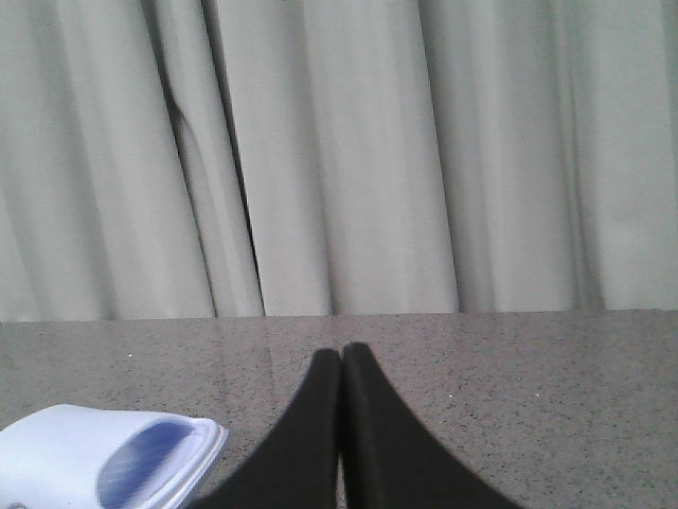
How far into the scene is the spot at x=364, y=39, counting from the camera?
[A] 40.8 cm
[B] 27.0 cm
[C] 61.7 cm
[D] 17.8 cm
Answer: [C]
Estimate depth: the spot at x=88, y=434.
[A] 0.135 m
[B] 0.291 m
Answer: [B]
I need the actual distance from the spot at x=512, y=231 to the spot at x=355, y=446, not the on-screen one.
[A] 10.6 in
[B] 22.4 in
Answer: [B]
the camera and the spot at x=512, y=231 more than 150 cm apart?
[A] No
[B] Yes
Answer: [A]
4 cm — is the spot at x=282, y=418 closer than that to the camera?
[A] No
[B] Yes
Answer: [A]
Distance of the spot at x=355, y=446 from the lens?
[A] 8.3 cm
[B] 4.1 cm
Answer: [A]
